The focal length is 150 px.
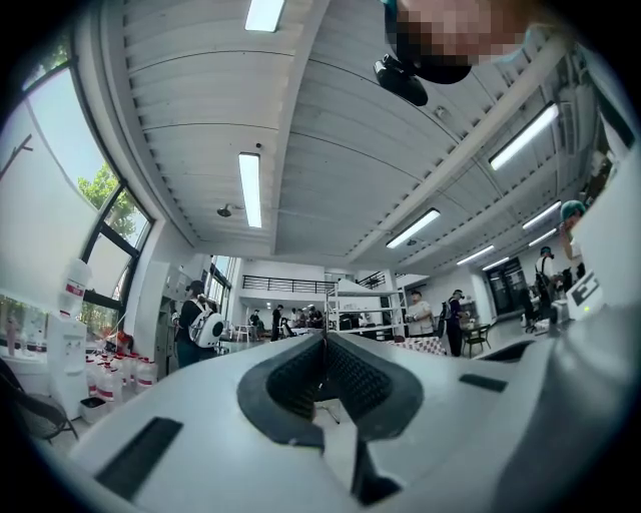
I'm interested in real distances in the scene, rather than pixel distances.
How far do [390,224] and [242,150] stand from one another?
2.463m

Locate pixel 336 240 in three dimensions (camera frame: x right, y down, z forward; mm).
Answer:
(305, -379, 3309)

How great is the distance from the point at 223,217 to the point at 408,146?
3.041 meters

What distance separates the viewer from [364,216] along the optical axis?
256.2cm

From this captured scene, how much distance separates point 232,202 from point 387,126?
234.2 cm

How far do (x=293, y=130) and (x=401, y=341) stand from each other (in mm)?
3263

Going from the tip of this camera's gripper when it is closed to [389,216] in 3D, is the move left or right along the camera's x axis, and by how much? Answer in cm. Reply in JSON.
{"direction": "right", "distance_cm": 118.5}

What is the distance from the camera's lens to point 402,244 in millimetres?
3512

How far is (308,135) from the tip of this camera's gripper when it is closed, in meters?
1.810

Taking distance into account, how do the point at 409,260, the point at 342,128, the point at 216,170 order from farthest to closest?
the point at 409,260 → the point at 216,170 → the point at 342,128

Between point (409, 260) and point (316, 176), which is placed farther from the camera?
point (409, 260)

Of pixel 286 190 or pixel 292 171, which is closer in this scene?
pixel 292 171

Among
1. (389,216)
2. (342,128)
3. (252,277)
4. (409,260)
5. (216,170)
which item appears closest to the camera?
(342,128)

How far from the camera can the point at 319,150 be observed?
148.5 centimetres

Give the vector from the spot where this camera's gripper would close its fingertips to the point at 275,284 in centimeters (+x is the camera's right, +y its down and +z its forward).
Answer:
(-196.7, 105.0, 603.3)

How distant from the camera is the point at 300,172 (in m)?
1.746

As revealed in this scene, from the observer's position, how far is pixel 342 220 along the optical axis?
266.5cm

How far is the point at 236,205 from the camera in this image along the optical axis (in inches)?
86.02

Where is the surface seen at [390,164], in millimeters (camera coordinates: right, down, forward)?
(854, -1177, 1622)

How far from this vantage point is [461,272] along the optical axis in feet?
13.748

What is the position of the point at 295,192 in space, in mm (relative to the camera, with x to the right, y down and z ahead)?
(-380, -942, 2048)

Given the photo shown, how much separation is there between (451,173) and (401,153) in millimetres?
725

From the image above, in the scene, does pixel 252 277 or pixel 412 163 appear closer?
pixel 412 163

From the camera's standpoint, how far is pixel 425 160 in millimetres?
1501

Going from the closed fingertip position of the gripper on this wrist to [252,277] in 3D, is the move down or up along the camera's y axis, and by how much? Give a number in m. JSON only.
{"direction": "down", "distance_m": 0.744}

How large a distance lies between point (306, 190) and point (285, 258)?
6.295 feet

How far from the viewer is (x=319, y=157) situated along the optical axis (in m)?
1.563
